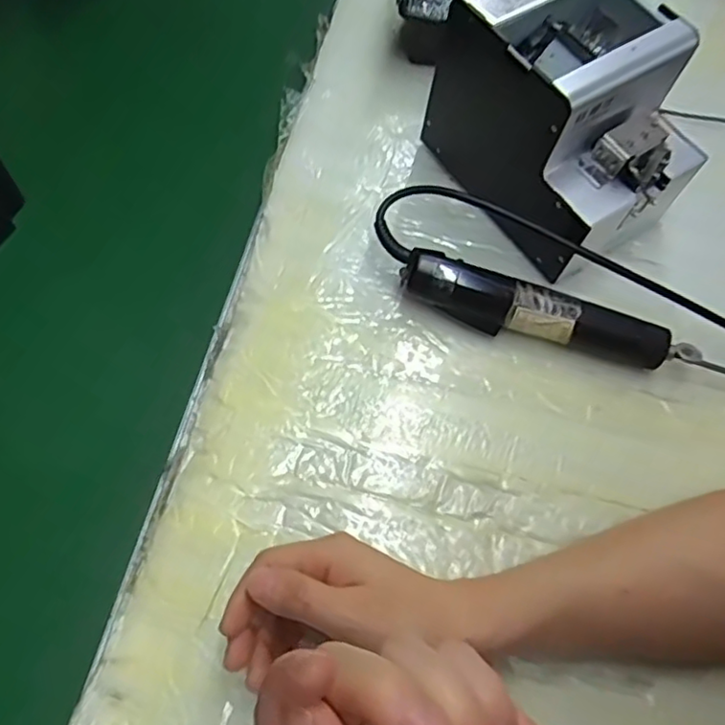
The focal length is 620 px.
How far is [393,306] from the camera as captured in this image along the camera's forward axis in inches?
19.54

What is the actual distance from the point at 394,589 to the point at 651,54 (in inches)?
15.34

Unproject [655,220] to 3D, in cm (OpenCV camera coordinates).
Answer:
(25.4, -12.3, 54.6)

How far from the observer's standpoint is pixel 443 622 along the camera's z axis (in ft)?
1.065

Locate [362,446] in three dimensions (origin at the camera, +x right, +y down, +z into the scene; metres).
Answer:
(0.000, 0.060, 0.440)

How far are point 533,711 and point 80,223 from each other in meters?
0.800

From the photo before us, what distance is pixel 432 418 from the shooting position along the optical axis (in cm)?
45.2

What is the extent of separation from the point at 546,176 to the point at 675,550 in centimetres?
26.7

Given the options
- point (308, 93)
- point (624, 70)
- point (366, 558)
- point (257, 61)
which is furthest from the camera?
point (257, 61)

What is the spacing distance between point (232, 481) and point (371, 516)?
9.8 centimetres

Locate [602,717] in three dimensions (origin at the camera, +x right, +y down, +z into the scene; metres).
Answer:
(0.145, 0.215, 0.380)

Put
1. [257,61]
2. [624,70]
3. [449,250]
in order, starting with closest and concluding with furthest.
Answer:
[624,70] < [449,250] < [257,61]

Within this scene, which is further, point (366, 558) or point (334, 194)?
point (334, 194)

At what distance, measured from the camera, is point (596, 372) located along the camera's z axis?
0.479 meters

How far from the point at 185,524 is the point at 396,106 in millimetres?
420

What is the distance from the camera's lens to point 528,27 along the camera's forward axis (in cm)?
46.4

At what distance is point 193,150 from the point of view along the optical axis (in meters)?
0.878

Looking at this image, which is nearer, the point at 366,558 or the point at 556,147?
the point at 366,558

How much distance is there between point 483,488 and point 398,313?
0.492 ft

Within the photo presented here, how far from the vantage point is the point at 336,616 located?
0.318m

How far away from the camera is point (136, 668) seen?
0.369m

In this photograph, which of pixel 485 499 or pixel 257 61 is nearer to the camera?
pixel 485 499

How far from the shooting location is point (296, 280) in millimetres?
492
